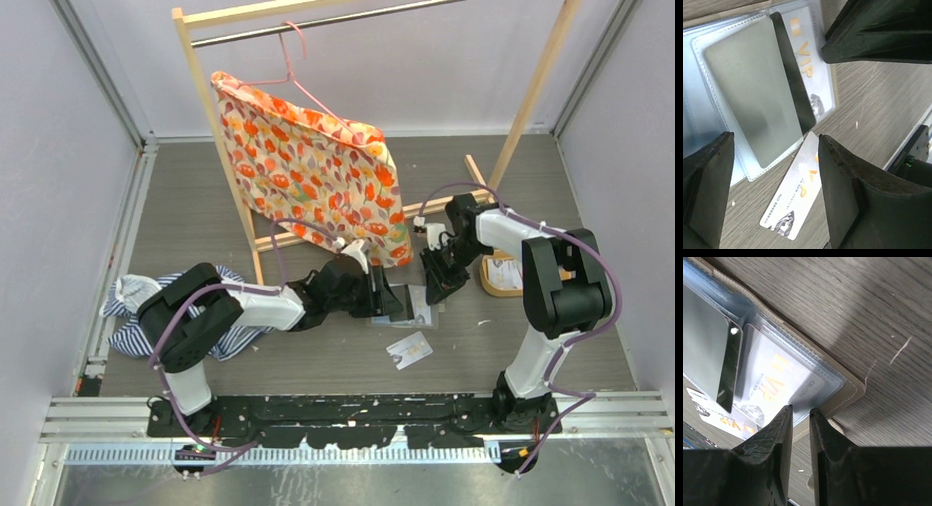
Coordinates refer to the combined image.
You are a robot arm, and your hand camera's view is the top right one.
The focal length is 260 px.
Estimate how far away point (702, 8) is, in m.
0.141
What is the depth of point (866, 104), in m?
0.285
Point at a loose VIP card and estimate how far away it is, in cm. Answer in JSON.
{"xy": [795, 195], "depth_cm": 22.1}
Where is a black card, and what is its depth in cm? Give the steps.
Location: (791, 81)
Opposite edges: (776, 12), (810, 129)
Apparent size = sqrt((810 - 776)^2 + (129 - 12)^2) = 122 px
True size ≈ 9.2 cm
Depth = focal length * true size / apparent size = 260 * 9.2 / 122 = 19.6 cm
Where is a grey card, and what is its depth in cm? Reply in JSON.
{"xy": [749, 96], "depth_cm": 16.0}
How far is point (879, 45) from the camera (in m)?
0.175
